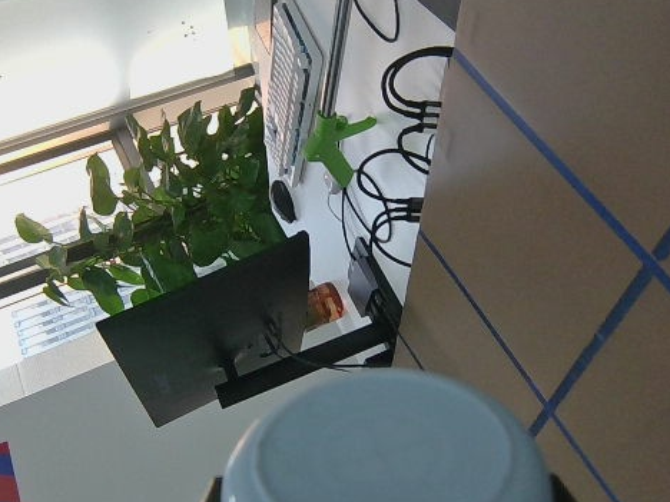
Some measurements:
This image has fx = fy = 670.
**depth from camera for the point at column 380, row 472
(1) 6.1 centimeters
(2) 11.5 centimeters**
2

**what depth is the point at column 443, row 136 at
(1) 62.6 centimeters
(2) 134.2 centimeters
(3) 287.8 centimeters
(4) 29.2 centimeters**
1

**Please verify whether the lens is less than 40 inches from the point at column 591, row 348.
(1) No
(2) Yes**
2

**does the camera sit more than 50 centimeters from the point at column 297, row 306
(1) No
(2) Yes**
2

